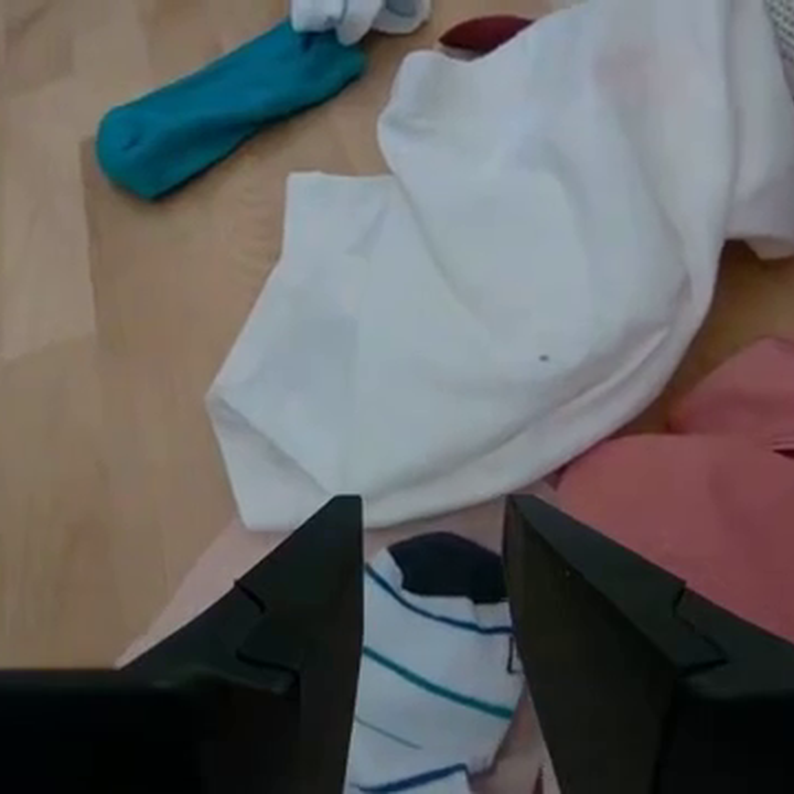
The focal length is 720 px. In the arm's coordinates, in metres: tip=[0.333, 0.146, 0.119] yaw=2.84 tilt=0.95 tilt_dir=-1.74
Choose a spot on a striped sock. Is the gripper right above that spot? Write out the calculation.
Striped sock: pixel (415, 664)
Going straight down, the gripper lands at: (475, 670)
Error right in the image ≈ -0.016 m
Error up in the image ≈ 0.002 m
Image right, in the arm's axes = (cos(yaw), sin(yaw)) = (cos(2.84), sin(2.84)) = (-0.955, 0.297)
Image up, in the arm's axes = (-sin(yaw), cos(yaw)) = (-0.297, -0.955)
Move = error right · image right + error up · image up = -0.016 · (-0.955, 0.297) + 0.002 · (-0.297, -0.955) = (0.015, -0.007) m
Goal = tip + move = (0.333, 0.146) + (0.015, -0.007) = (0.348, 0.139) m
Distance to move = √(0.015² + (-0.007)²) = 0.017 m
Lined up (within 0.02 m)? 0.017 < 0.02, so yes
